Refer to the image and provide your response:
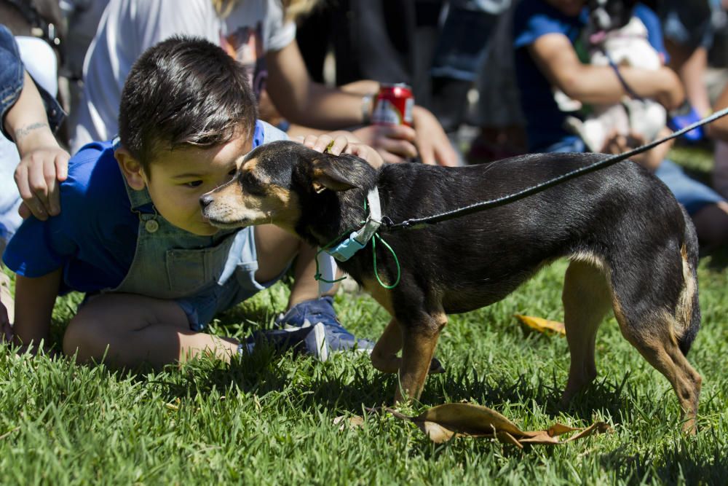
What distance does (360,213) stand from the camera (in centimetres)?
300

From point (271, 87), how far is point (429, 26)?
124 inches

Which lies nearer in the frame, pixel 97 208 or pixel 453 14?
pixel 97 208

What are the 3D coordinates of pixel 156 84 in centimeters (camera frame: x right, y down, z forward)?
(-75, -57, 294)

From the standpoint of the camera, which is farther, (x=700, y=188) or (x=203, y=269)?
(x=700, y=188)

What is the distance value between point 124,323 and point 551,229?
1738mm

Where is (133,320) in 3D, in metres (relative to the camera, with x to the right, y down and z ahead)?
(-0.95, 0.32, 3.36)

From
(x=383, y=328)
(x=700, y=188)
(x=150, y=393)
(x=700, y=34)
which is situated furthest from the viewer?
(x=700, y=34)

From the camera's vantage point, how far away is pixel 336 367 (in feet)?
11.0

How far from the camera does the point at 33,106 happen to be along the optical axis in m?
3.71

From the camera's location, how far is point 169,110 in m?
2.90

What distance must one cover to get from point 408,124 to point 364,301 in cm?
101

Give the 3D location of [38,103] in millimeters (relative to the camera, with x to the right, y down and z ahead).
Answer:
(-1499, -641, 3750)

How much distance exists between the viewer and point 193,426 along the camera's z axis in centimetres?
268

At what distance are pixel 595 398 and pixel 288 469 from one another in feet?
4.37

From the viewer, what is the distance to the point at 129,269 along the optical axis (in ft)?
11.1

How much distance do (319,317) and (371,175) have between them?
102cm

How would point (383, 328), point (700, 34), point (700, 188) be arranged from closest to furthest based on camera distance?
point (383, 328), point (700, 188), point (700, 34)

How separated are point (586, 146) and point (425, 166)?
2.91 m

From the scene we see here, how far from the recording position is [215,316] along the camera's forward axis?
4090mm

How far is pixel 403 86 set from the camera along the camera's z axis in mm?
4461

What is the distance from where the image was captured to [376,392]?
10.4ft

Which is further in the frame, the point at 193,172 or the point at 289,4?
the point at 289,4
